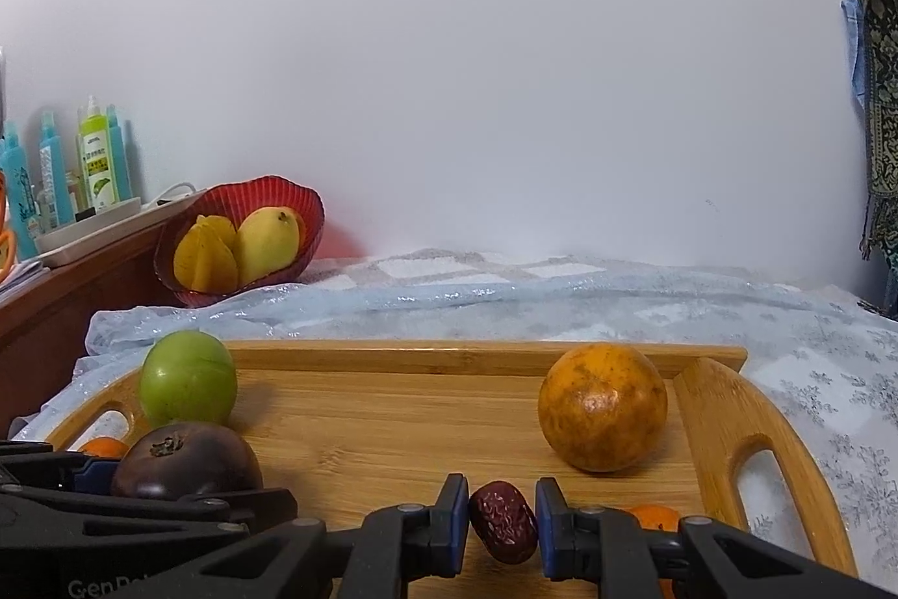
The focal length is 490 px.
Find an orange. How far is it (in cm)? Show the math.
Location: (603, 395)
Endpoints: (538, 407), (667, 407)
Span in pixels = 667 - 538 = 129 px
Actual span ≈ 5.1 cm
Distance = focal length × actual span / span in pixels = 490 × 5.1 / 129 = 19.4 cm
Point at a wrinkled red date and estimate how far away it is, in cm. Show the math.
Location: (502, 518)
Endpoints: (482, 486), (528, 559)
Span in pixels = √((528 - 482)² + (559 - 486)²) = 86 px
Actual span ≈ 2.5 cm
Distance = focal length × actual span / span in pixels = 490 × 2.5 / 86 = 14.2 cm
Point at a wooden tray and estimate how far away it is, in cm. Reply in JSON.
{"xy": [362, 427], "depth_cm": 23.6}
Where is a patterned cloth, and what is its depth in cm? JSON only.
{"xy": [885, 430], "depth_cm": 22.0}
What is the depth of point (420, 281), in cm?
48.0
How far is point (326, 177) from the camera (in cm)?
60.2
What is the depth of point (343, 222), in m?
0.633
